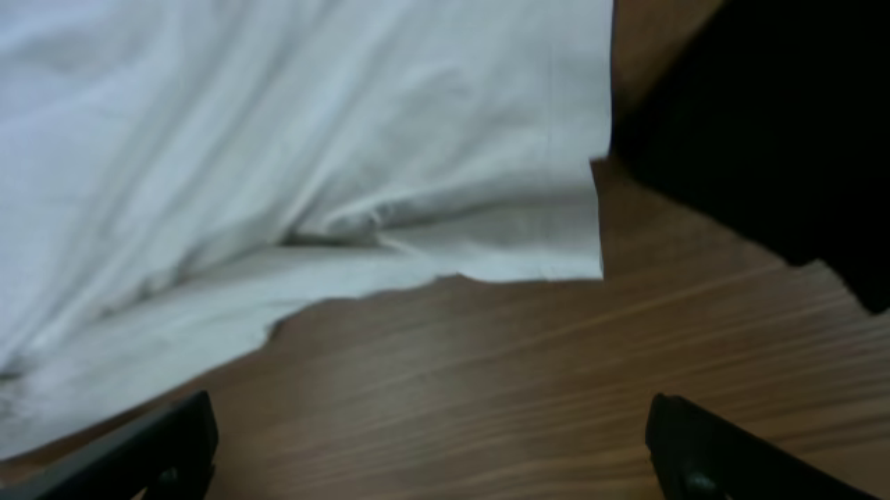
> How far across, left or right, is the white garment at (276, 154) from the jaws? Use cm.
Roughly 9.0 cm to the left for the white garment at (276, 154).
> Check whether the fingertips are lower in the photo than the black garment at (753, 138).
Yes.
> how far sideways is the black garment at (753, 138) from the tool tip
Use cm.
Maybe 13.5 cm to the right.
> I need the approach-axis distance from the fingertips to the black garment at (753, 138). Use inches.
Something like 5.0 in.
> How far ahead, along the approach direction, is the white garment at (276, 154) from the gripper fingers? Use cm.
About 16.9 cm, forward only.
